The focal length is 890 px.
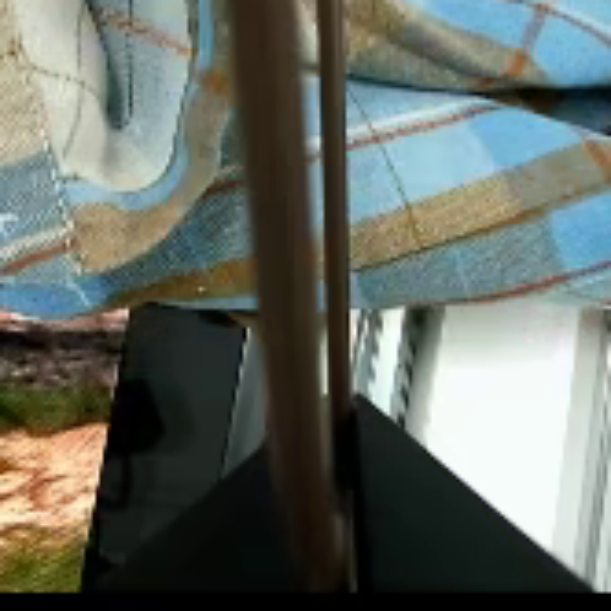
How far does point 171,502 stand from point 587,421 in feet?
0.536

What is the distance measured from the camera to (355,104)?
26.3 centimetres

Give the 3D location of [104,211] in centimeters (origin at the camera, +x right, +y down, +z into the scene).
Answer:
(-4.8, -2.3, 21.4)

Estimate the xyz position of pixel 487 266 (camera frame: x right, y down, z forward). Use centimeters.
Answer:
(5.3, -1.1, 25.6)

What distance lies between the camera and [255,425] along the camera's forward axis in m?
0.291

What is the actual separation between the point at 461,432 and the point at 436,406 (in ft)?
0.048

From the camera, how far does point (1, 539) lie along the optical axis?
26.1 cm

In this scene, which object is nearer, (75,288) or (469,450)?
(75,288)

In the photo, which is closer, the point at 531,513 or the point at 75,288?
the point at 75,288

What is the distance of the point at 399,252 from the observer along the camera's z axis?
0.247 metres

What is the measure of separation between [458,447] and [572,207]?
0.331 feet

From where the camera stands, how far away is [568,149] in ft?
0.877

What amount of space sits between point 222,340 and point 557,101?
138 millimetres

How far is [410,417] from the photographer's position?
1.022 feet

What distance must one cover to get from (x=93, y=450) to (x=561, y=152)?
16.9 centimetres

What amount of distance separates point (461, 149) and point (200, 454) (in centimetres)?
12.5

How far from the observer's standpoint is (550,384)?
1.096 feet

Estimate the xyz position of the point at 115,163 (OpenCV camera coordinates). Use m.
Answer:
(-0.047, -0.035, 0.221)

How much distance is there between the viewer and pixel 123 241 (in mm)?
215

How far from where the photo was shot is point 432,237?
9.84 inches
